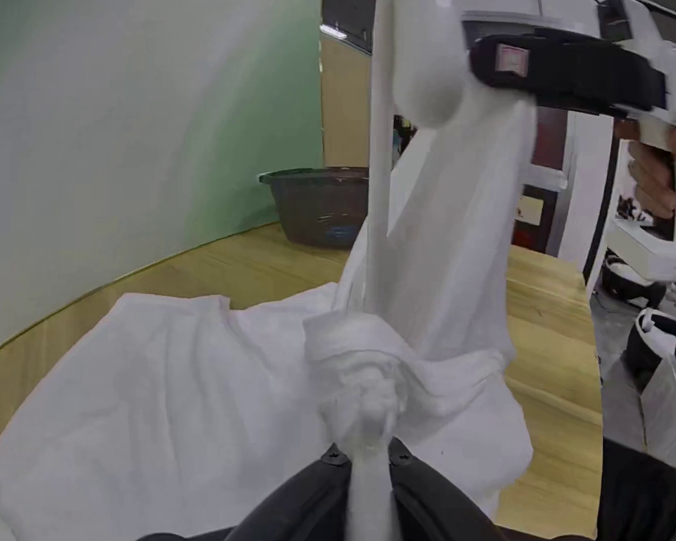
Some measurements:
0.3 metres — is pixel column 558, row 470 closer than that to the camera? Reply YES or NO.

YES

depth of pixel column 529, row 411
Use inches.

7.7 inches

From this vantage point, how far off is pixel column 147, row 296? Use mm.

393 millimetres

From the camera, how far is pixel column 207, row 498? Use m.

0.133 metres

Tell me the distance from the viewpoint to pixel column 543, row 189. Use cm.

103.4 centimetres

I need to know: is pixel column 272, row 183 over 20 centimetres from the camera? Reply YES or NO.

YES

